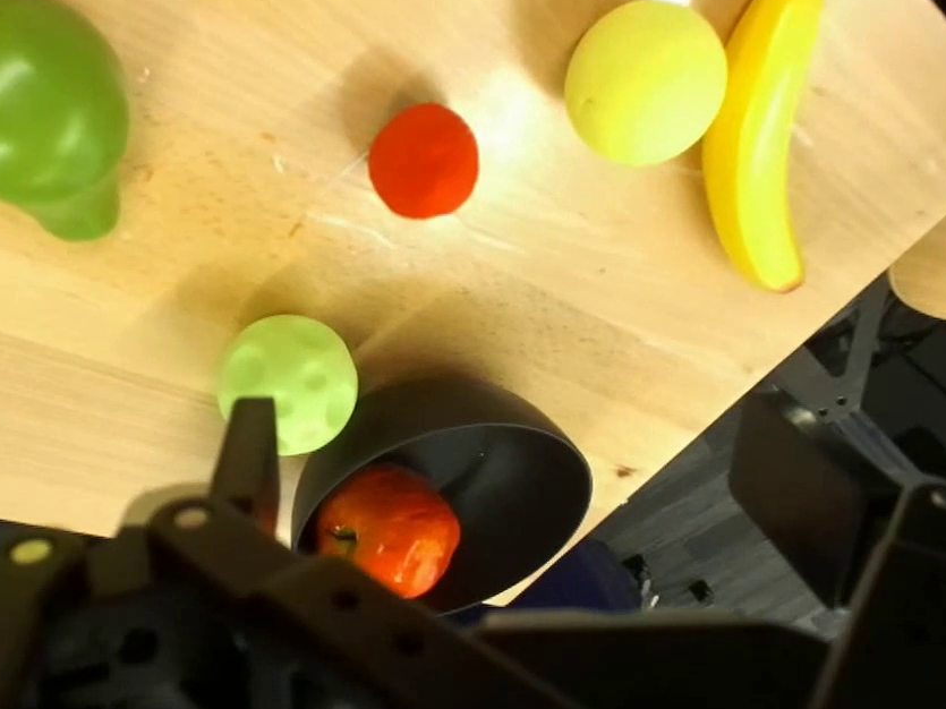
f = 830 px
> What's the actual width across the small red pointed fruit at (425, 161)? Use a full sentence.
For the small red pointed fruit at (425, 161), the width is 4.3 cm.
> Let me know the depth of the yellow curved banana. Use a full sentence.
From the look of it, the yellow curved banana is 35.9 cm from the camera.
> closer to camera: the pale green dimpled round fruit at (296, 372) or the pale yellow round fruit at (645, 83)? Use a full sentence.
Comparing how far the pale green dimpled round fruit at (296, 372) and the pale yellow round fruit at (645, 83) are from the camera, the nearer is the pale yellow round fruit.
> For my depth test, please say which of the small red pointed fruit at (425, 161) and the matte black round bowl is the farther object. Use a full sentence.
Of the small red pointed fruit at (425, 161) and the matte black round bowl, the more distant from the viewpoint is the matte black round bowl.
